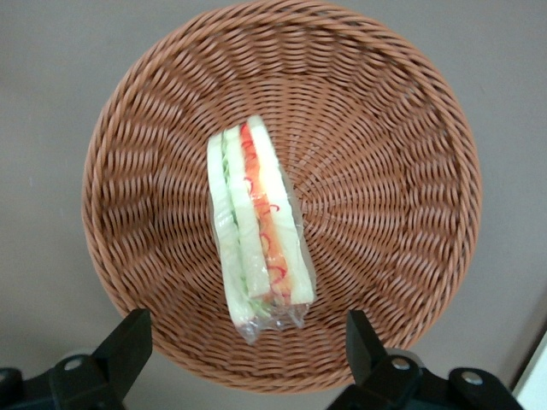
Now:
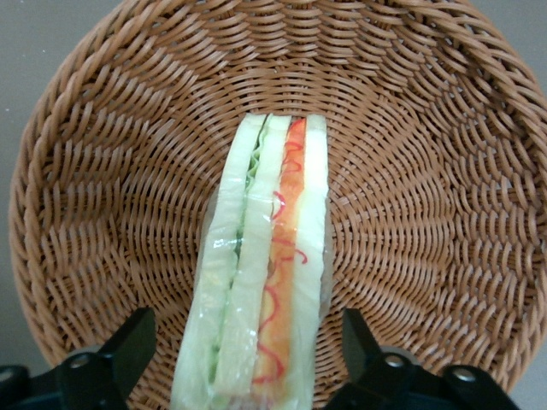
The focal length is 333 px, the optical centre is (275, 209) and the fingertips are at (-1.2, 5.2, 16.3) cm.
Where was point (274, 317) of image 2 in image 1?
[270, 247]
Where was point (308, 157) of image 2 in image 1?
[257, 146]
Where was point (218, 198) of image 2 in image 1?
[212, 198]
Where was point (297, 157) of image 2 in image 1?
[251, 149]
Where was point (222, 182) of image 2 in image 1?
[211, 187]
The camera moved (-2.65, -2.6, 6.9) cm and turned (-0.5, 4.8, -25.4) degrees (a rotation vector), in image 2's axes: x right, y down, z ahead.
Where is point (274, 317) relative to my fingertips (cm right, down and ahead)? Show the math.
In image 1: (270, 247)
Lens distortion: small
Without the rotation = (270, 247) rotated by (0.5, -4.8, 25.4) degrees = (228, 232)
Parallax in y = 232 - 317 = -85 px
Pixels from centre = 232 - 209 = 23 px
Depth = (focal length · move down - pixels from centre · move ahead) / parallax = (333 · (-2.6) - 23 · 6.9) / (-85) = (-865.8 - 158.7) / (-85) = -1024.5 / (-85) = 12.1 cm
Right of the camera = (x - centre x) · depth / focal length = (274 - 275) · 12.1 / 333 = 0.0 cm
Down from the camera = (y - centre y) · depth / focal length = (317 - 209) · 12.1 / 333 = 3.9 cm
Offset = (right, down, depth) - fingertips = (0.0, 3.9, 12.1) - (-1.2, 5.2, 16.3) = (1.2, -1.3, -4.2) cm
Between the fingers? no
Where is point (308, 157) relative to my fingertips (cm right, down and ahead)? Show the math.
In image 1: (257, 146)
Lens distortion: small
Without the rotation = (257, 146) rotated by (0.5, -4.8, 25.4) degrees = (259, 135)
Parallax in x = 259 - 308 = -49 px
Pixels from centre = 259 - 275 = -16 px
Depth = (focal length · move right - pixels from centre · move ahead) / parallax = (333 · (-2.65) - (-16) · 6.9) / (-49) = (-882.45 - (-110.4)) / (-49) = -772.05 / (-49) = 15.8 cm
Right of the camera = (x - centre x) · depth / focal length = (308 - 275) · 15.8 / 333 = 1.6 cm
Down from the camera = (y - centre y) · depth / focal length = (157 - 209) · 15.8 / 333 = -2.5 cm
Offset = (right, down, depth) - fingertips = (1.6, -2.5, 15.8) - (-1.2, 5.2, 16.3) = (2.8, -7.7, -0.5) cm
Between the fingers? no
